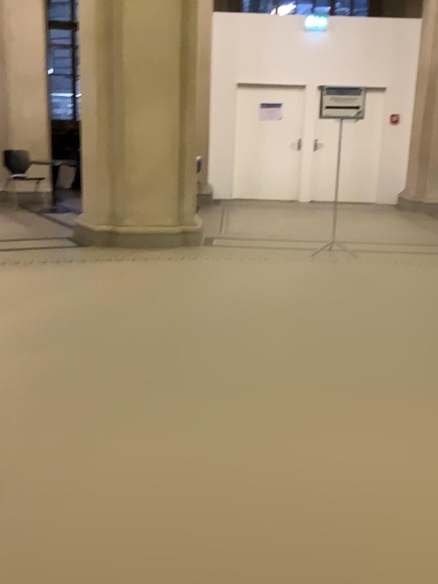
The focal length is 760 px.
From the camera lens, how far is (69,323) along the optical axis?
4992 mm

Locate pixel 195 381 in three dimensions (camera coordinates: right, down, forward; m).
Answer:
(-0.13, 0.48, 4.06)

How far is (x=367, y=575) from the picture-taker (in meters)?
2.37

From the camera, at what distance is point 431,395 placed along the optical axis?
396 cm

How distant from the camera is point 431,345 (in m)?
4.83

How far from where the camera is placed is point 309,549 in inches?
98.5

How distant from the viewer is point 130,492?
113 inches

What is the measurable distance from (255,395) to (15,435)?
1.22 metres

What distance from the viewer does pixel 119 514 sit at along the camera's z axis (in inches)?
106

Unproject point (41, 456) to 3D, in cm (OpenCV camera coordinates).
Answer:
(-73, 68, 313)

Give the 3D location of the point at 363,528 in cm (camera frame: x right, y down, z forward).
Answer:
(51, 83, 264)

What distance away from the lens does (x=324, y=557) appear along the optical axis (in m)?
2.46

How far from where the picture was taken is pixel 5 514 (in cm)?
267
